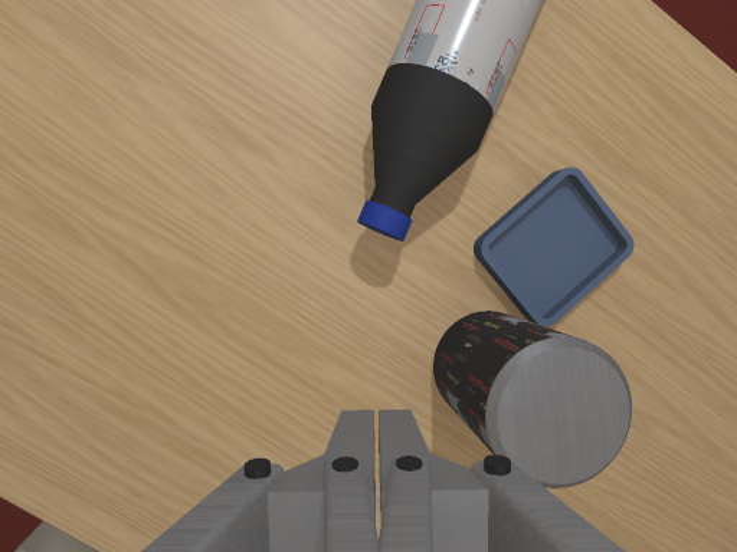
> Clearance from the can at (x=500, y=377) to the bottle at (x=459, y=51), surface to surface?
2.6 inches.
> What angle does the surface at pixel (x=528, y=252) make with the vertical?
90°.
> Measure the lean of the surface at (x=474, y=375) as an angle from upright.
0°.
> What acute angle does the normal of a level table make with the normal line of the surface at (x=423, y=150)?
26°.
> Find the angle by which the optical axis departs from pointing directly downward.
8°.
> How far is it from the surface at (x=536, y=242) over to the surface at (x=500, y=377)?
5.4 inches.
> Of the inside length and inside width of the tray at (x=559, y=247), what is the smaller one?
2.6 inches.
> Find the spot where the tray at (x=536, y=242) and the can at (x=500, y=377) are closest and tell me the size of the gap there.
0.2 inches.
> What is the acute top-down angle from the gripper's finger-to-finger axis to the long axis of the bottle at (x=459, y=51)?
66°.
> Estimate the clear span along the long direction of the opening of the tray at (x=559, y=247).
3.0 inches.
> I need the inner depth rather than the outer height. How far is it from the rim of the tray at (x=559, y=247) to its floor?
0.4 inches.
